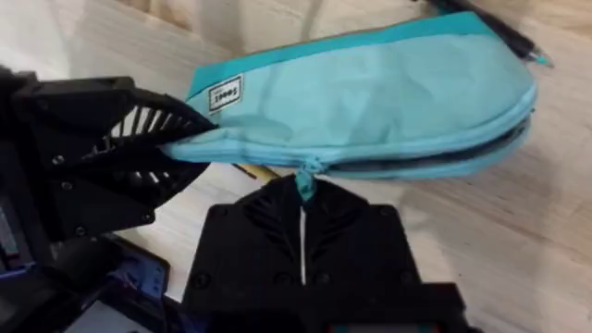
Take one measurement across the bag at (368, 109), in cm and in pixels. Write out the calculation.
Physical span ≈ 21.3 cm
Edge pixels: (168, 144), (534, 81)
Span in pixels = √((534 - 168)² + (144 - 81)²) = 371 px
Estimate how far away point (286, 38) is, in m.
0.25
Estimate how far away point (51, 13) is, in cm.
30.4
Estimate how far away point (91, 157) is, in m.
0.18
